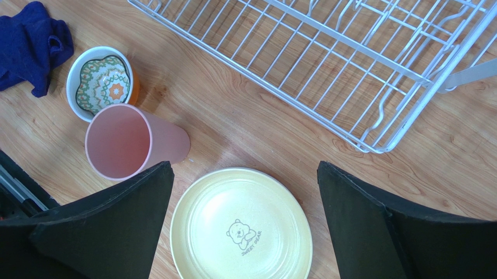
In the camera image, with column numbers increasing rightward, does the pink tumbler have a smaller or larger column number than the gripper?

smaller

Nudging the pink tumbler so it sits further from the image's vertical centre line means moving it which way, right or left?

left

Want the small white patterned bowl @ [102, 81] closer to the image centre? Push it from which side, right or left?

left

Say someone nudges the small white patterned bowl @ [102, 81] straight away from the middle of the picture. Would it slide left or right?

left

